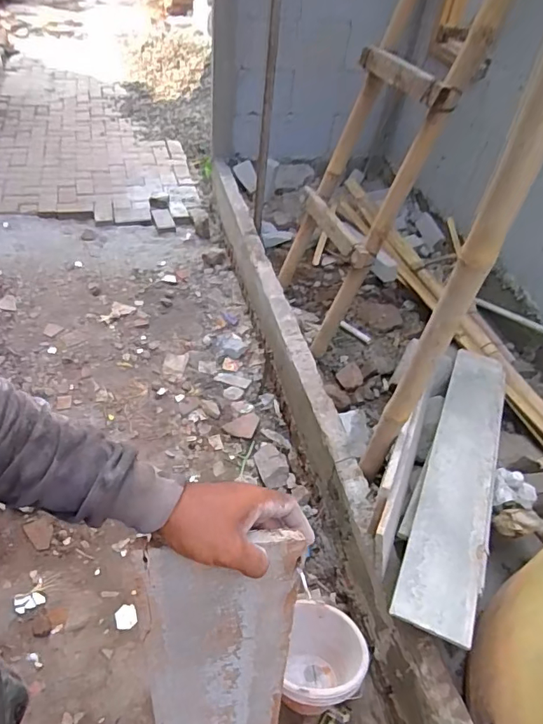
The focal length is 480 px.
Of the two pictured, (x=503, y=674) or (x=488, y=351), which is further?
(x=488, y=351)

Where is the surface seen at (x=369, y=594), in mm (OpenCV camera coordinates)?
(259, 618, 1216)

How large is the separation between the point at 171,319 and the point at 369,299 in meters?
0.933

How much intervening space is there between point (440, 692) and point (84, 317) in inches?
78.63

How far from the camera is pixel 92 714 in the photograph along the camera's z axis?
3.440 feet

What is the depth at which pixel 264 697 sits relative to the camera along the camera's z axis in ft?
1.847

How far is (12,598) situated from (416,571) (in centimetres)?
110.9

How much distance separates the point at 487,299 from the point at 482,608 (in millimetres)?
1606

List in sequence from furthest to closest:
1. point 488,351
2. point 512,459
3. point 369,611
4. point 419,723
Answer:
point 488,351, point 512,459, point 369,611, point 419,723

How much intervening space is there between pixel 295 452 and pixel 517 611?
89.0 cm

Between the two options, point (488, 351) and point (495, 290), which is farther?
point (495, 290)

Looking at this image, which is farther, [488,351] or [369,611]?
[488,351]

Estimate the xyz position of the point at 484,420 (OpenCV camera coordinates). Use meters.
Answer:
(0.669, 0.199, 1.586)

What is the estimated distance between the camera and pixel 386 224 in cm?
168.7

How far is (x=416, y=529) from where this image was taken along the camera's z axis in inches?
45.77

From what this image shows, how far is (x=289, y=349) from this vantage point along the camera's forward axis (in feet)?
5.951

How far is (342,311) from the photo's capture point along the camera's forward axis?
1.916 m

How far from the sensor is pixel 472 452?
56.53 inches

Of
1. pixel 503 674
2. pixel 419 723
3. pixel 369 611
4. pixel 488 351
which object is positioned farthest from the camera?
pixel 488 351

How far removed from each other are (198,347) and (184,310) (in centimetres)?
27.2

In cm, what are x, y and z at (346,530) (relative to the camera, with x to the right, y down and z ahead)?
(21.7, 49.5, 136.1)

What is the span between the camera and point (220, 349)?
85.72 inches

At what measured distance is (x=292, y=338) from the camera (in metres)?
1.859
